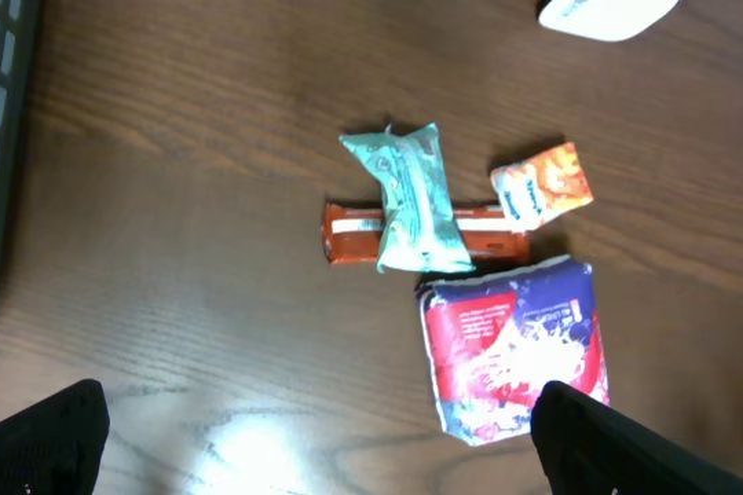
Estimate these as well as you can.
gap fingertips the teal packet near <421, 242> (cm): 23.7
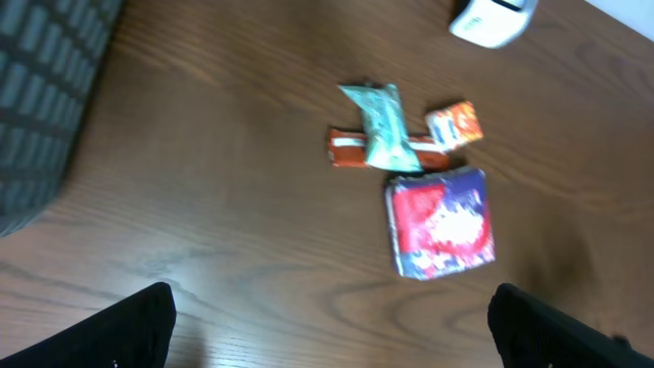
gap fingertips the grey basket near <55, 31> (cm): 27.0
